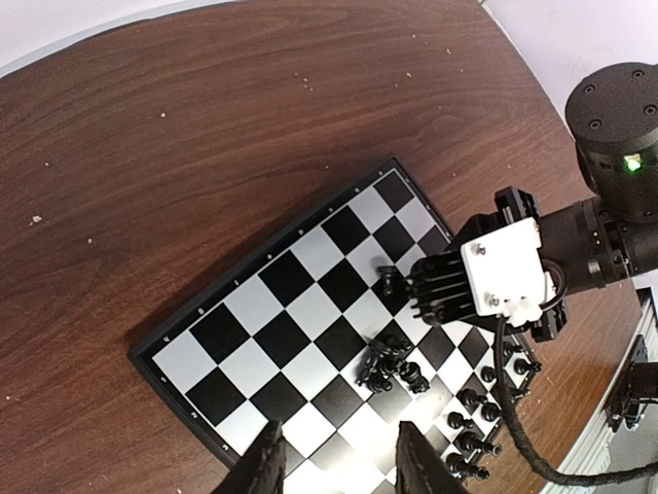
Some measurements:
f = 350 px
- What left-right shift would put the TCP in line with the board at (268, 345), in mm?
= left by 52
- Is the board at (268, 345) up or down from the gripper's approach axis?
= down
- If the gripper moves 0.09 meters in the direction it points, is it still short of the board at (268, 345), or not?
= yes
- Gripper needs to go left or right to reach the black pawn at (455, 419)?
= right
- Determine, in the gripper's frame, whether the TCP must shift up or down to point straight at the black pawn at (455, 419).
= down
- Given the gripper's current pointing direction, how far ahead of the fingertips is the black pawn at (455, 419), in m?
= 0.128
